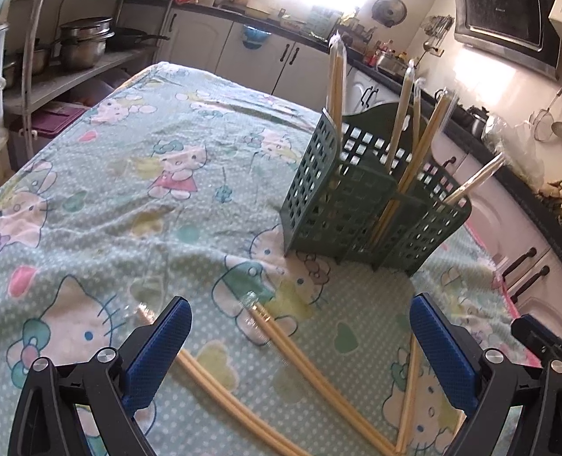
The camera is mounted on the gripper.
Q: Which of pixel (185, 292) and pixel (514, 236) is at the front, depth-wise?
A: pixel (185, 292)
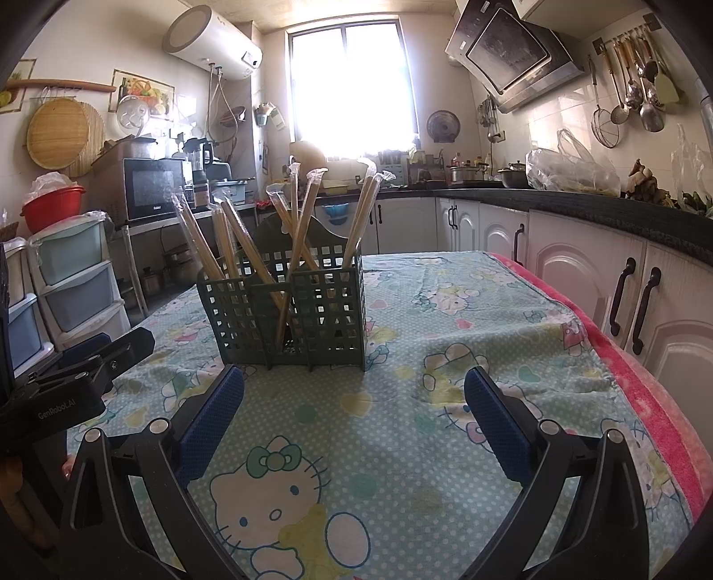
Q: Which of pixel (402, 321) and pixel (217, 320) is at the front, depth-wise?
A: pixel (217, 320)
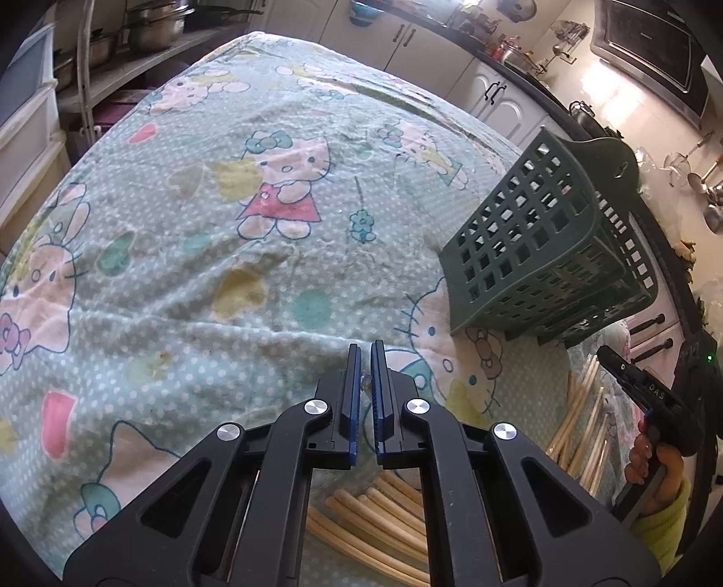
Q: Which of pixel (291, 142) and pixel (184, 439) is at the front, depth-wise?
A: pixel (184, 439)
